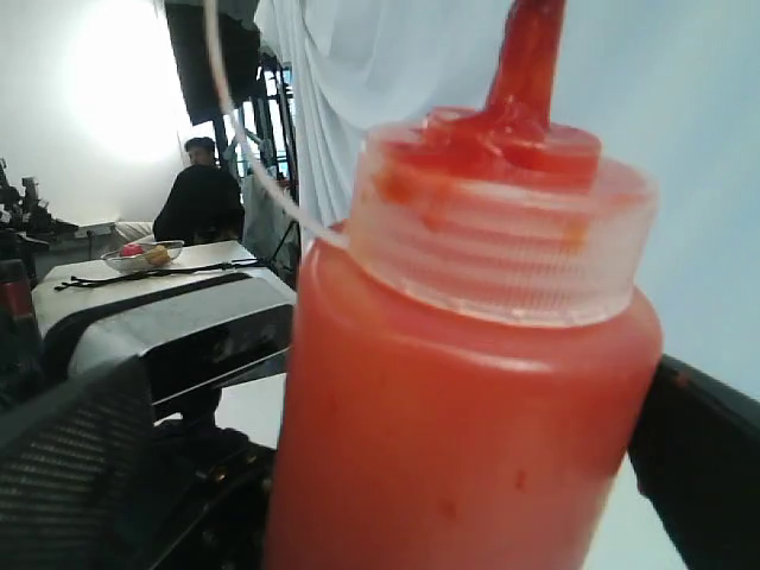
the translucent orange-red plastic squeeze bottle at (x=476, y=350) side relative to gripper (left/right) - right
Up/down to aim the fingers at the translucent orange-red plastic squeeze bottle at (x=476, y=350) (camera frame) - up
